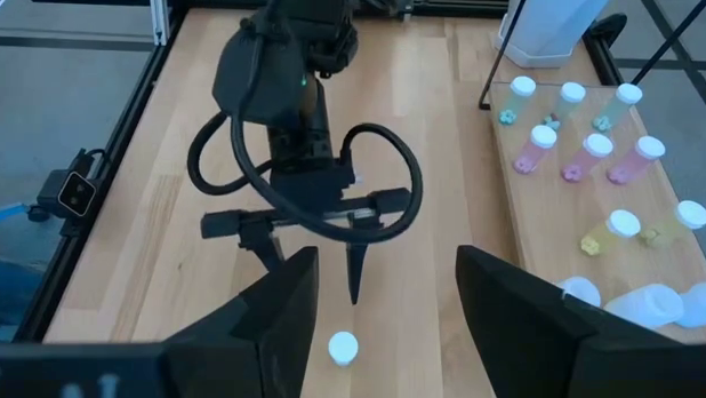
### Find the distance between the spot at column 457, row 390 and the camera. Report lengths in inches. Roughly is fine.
15 inches

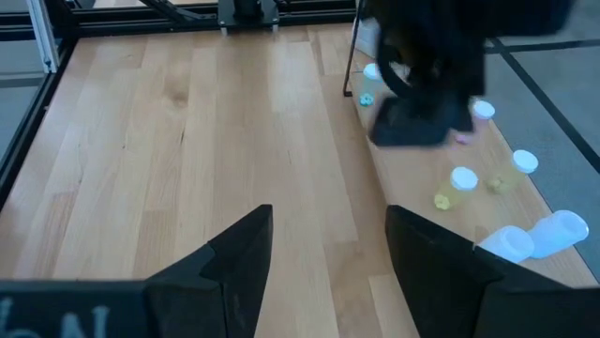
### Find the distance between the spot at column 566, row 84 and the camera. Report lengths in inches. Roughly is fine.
73 inches

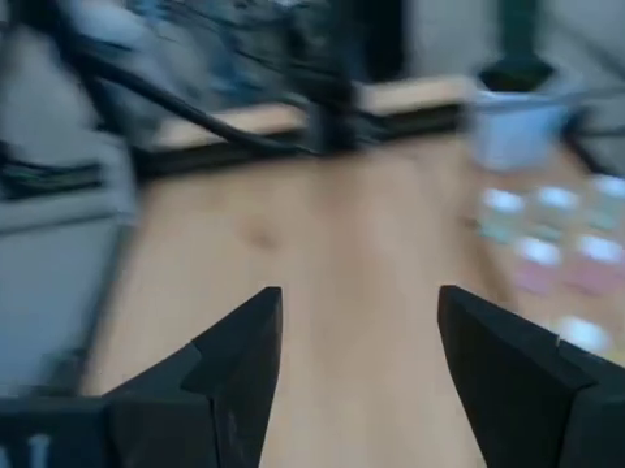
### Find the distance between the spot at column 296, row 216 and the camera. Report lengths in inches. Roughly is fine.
26 inches

